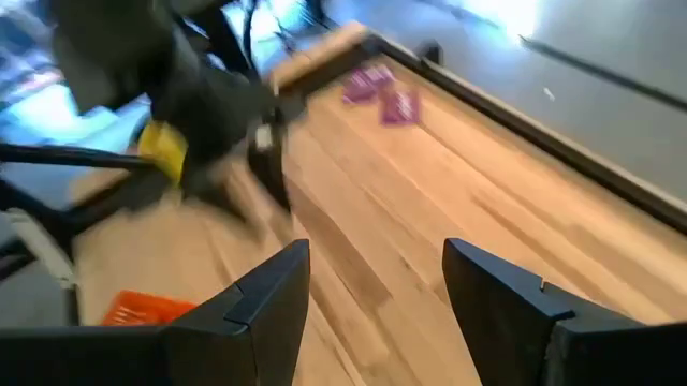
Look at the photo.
How wide is the purple packet seen at <399, 101> from the gripper's point of view in inches? Just the number.
2.8

How far into the scene is the orange bucket, counting from the camera in inches? Just the number.
18.6

Tell me the distance between the camera and the purple packet seen at <399, 101>. (in inches) Just the number.
26.2

